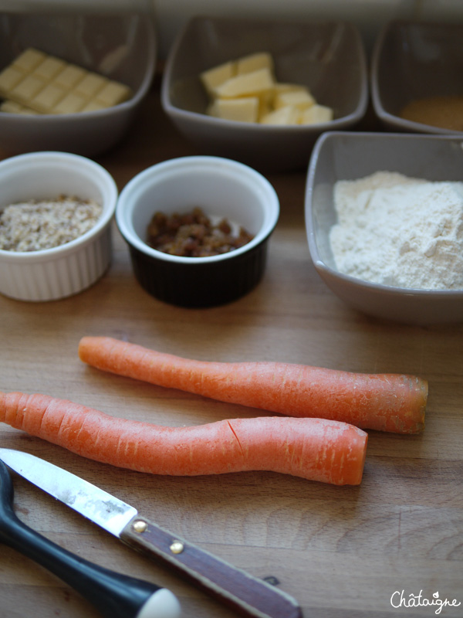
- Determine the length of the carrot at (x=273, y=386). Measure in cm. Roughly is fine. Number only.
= 18
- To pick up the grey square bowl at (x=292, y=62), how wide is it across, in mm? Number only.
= 132
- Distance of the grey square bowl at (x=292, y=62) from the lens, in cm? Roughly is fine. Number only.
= 55
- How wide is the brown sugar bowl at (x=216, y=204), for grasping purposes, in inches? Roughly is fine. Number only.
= 4
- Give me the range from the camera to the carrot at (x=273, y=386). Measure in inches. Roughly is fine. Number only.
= 16
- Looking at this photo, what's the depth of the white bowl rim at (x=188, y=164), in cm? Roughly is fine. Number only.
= 48
